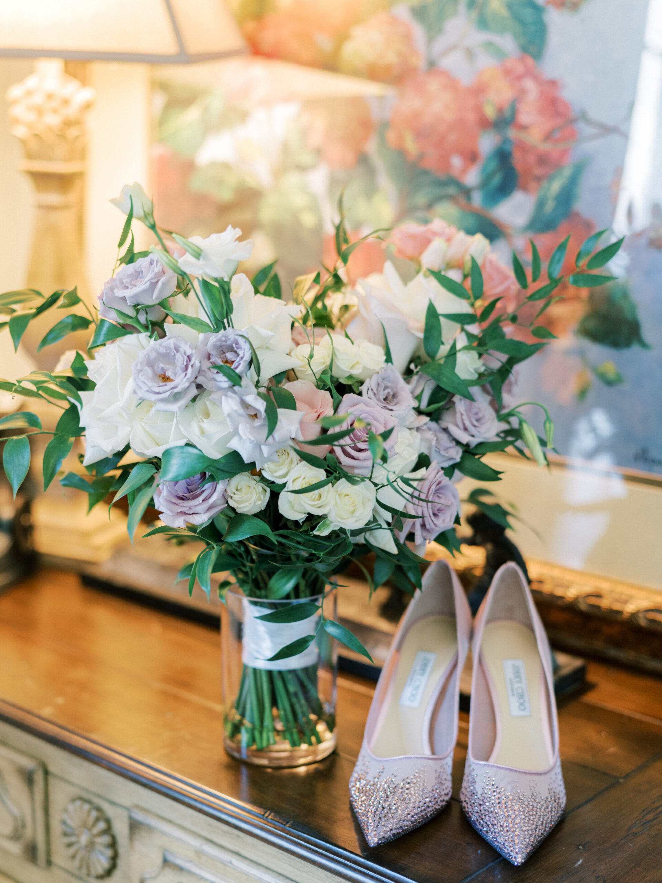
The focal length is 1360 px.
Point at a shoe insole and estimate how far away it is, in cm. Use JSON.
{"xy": [516, 696], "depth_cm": 109.8}
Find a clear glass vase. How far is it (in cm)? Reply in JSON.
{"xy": [281, 686], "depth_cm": 107.4}
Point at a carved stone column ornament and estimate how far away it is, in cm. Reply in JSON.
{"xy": [54, 180], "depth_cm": 144.6}
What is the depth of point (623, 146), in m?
1.201
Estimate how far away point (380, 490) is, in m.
0.975
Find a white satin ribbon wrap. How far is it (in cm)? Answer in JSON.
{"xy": [274, 640], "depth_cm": 105.8}
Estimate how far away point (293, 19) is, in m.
1.376
